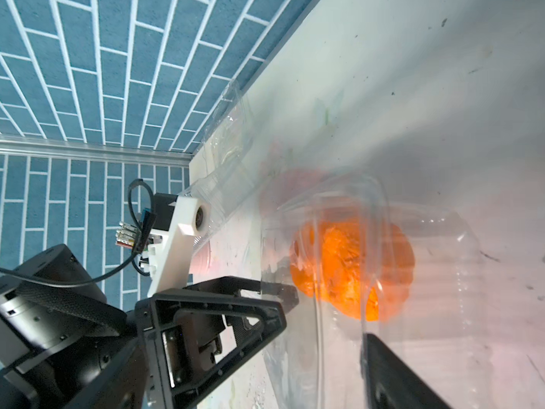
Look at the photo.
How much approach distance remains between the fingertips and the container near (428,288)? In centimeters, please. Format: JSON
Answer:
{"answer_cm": 7.0}
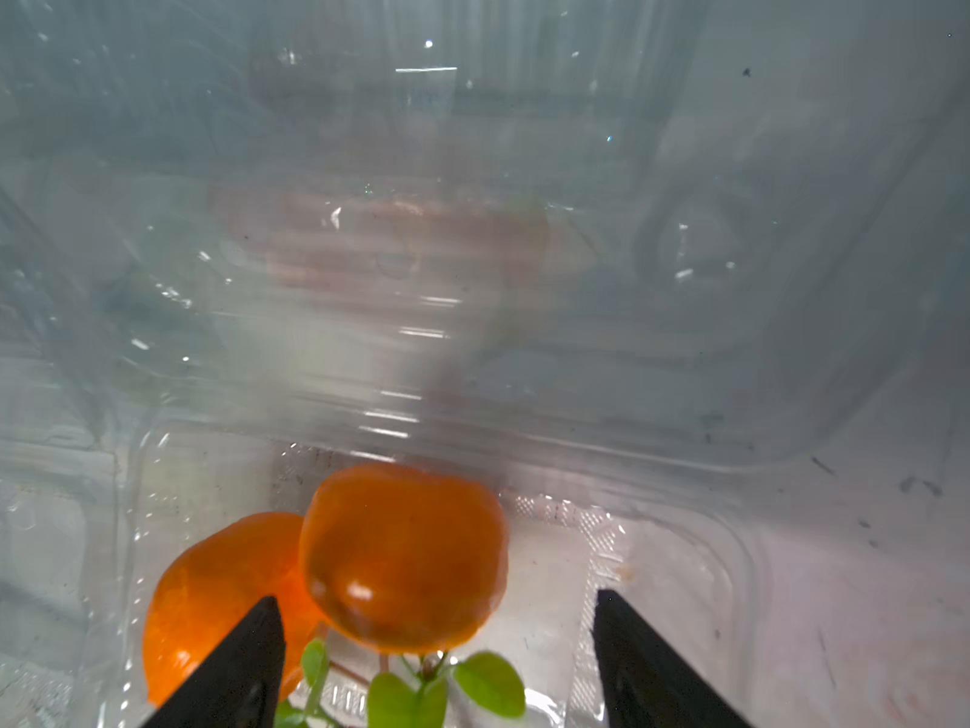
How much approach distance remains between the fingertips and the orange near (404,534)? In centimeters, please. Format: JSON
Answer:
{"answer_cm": 1.9}
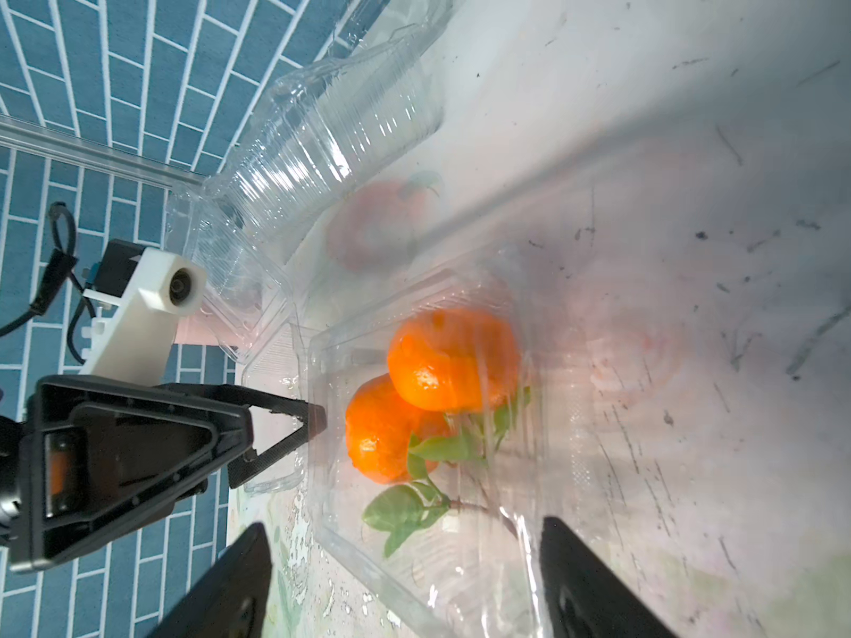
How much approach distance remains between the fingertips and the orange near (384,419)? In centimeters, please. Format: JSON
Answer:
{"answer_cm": 7.9}
